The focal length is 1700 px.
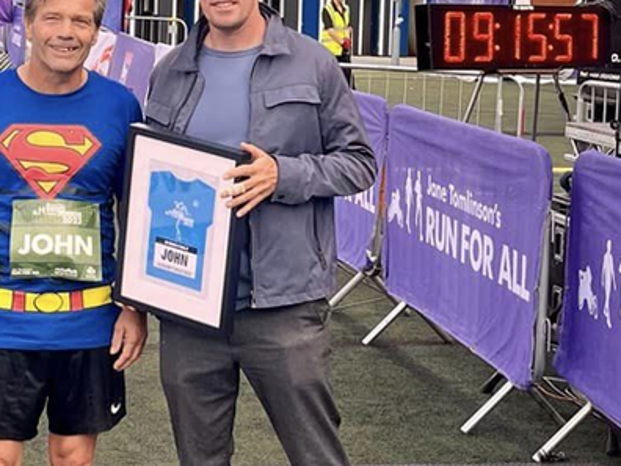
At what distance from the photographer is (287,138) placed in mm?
4229

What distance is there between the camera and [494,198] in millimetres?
7452

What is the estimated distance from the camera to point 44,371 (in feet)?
14.2

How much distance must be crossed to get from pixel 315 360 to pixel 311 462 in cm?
27

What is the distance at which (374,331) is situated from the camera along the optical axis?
356 inches

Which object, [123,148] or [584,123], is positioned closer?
[123,148]

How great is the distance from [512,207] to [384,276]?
2.14m

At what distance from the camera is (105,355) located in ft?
14.4

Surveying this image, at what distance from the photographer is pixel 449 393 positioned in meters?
7.94

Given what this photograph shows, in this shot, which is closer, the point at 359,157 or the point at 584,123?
the point at 359,157

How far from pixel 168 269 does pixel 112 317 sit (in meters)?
0.26

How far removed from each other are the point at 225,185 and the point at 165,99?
39 centimetres

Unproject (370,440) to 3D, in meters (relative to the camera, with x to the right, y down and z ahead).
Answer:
(0.25, 0.86, 7.04)

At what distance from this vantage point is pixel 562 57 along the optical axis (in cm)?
904

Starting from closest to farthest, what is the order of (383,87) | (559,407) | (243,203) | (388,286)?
1. (243,203)
2. (559,407)
3. (388,286)
4. (383,87)

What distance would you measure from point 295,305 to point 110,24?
14.8 metres

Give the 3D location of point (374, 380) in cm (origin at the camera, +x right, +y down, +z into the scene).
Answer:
(31, 71, 820)

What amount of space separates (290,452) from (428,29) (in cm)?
478

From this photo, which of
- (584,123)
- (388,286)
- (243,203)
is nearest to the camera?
(243,203)

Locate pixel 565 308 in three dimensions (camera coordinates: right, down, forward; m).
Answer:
(1.00, 0.30, 6.75)

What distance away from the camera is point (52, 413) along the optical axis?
4402mm

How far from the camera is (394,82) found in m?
33.0

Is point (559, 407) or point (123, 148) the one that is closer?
point (123, 148)
